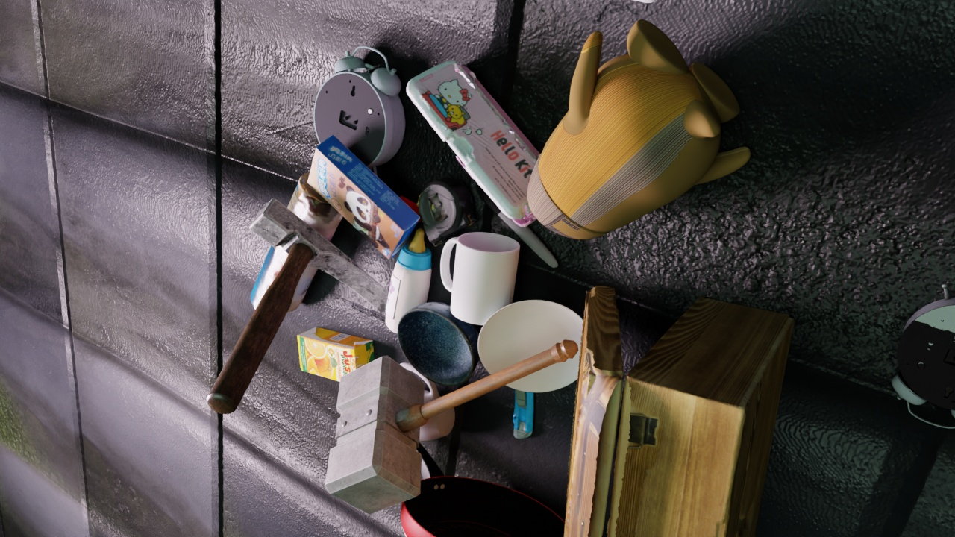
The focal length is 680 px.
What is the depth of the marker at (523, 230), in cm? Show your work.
Edges: (482, 192), (557, 267)
True span across the line of sight ≈ 12.5 cm
Apparent span = sqrt((557 - 482)^2 + (267 - 192)^2) = 106 px
Depth = focal length * true span / apparent span = 680 * 12.5 / 106 = 80.2 cm
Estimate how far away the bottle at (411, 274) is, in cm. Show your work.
Edges: (418, 228), (397, 333)
True span across the line of sight ≈ 13.9 cm
Apparent span = sqrt((418 - 397)^2 + (333 - 228)^2) = 107 px
Depth = focal length * true span / apparent span = 680 * 13.9 / 107 = 88.3 cm
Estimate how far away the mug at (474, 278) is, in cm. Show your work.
Edges: (479, 231), (479, 326)
True span across the line of sight ≈ 11.4 cm
Apparent span = 326 - 231 = 95 px
Depth = focal length * true span / apparent span = 680 * 11.4 / 95 = 81.6 cm
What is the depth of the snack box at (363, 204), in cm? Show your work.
Edges: (315, 151), (407, 240)
True span across the line of sight ≈ 16.3 cm
Apparent span = sqrt((407 - 315)^2 + (240 - 151)^2) = 128 px
Depth = focal length * true span / apparent span = 680 * 16.3 / 128 = 86.6 cm
